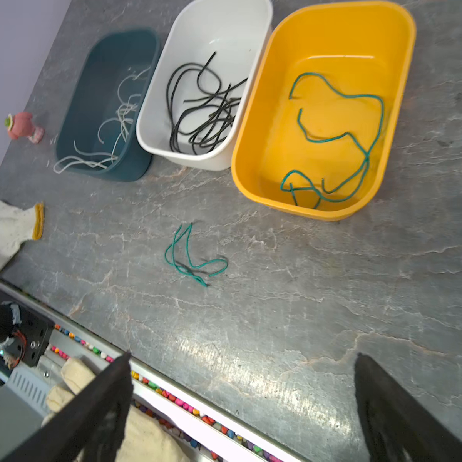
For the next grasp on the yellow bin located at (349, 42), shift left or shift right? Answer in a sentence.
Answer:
In this image, the yellow bin located at (349, 42) sits on the gripper's right.
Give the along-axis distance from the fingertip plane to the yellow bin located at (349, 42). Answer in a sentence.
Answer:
The fingertips would come level with the yellow bin located at (349, 42) after a forward move of 339 millimetres.
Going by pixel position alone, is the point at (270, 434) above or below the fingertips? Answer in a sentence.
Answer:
The point at (270, 434) appears below the fingertips in the image.
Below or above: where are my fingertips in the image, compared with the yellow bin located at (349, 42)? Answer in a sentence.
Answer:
The fingertips appear below the yellow bin located at (349, 42) in the image.
